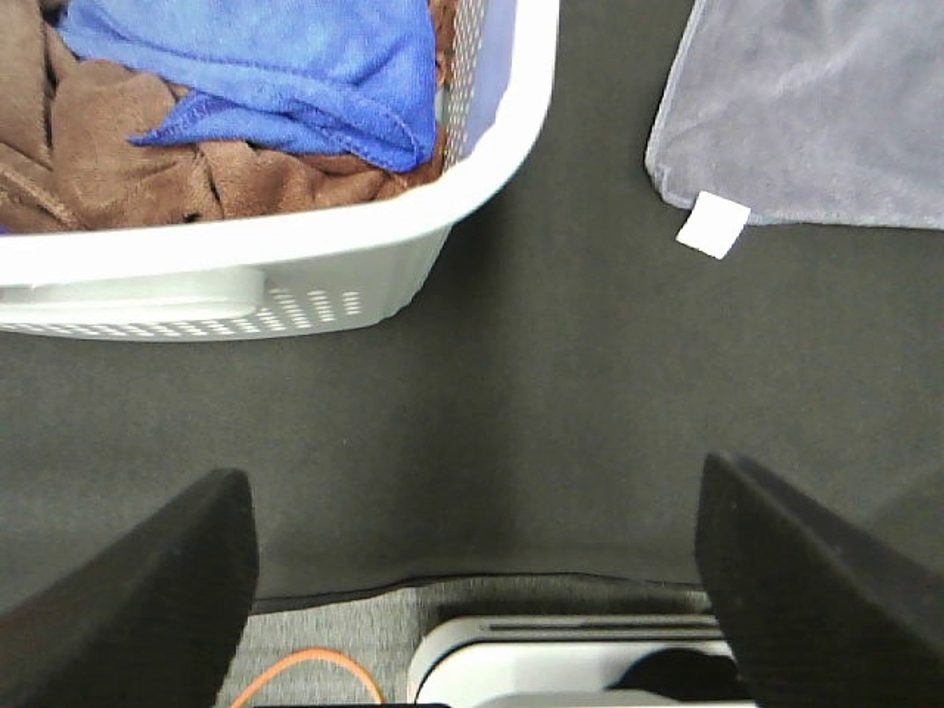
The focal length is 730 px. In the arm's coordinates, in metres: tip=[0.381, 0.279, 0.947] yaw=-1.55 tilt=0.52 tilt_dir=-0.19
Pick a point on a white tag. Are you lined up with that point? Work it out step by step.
White tag: at (716, 221)
Where the gripper would land: (400, 459)
Offset right in the image: about 0.157 m
Offset up in the image: about 0.121 m
Image right, in the arm's axes = (cos(yaw), sin(yaw)) = (cos(-1.55), sin(-1.55)) = (0.021, -1.000)
Image up, in the arm's axes = (-sin(yaw), cos(yaw)) = (1.000, 0.021)
Move = offset right * image right + offset up * image up = 0.157 * (0.021, -1.000) + 0.121 * (1.000, 0.021) = (0.124, -0.154) m
Goal = tip + move = (0.381, 0.279) + (0.124, -0.154) = (0.505, 0.125) m
Distance to move = sqrt(0.124^2 + (-0.154)^2) = 0.198 m
Lined up (within 0.02 m)? 0.198 >= 0.02, so no
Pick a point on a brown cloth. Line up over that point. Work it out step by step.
Brown cloth: at (74, 173)
Where the gripper would land: (400, 459)
Offset right in the image: about -0.124 m
Offset up in the image: about 0.105 m
Image right, in the arm's axes = (cos(yaw), sin(yaw)) = (cos(-1.55), sin(-1.55)) = (0.021, -1.000)
Image up, in the arm's axes = (-sin(yaw), cos(yaw)) = (1.000, 0.021)
Move = offset right * image right + offset up * image up = -0.124 * (0.021, -1.000) + 0.105 * (1.000, 0.021) = (0.102, 0.126) m
Goal = tip + move = (0.381, 0.279) + (0.102, 0.126) = (0.483, 0.405) m
Distance to move = sqrt(0.102^2 + 0.126^2) = 0.162 m
Already lined up (within 0.02 m)? 0.162 >= 0.02, so no
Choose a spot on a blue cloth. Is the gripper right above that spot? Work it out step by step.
Blue cloth: at (329, 77)
Where the gripper would land: (400, 459)
Offset right in the image: about -0.036 m
Offset up in the image: about 0.153 m
Image right, in the arm's axes = (cos(yaw), sin(yaw)) = (cos(-1.55), sin(-1.55)) = (0.021, -1.000)
Image up, in the arm's axes = (-sin(yaw), cos(yaw)) = (1.000, 0.021)
Move = offset right * image right + offset up * image up = -0.036 * (0.021, -1.000) + 0.153 * (1.000, 0.021) = (0.152, 0.039) m
Goal = tip + move = (0.381, 0.279) + (0.152, 0.039) = (0.533, 0.318) m
Distance to move = sqrt(0.152^2 + 0.039^2) = 0.157 m
Lined up (within 0.02 m)? 0.157 >= 0.02, so no
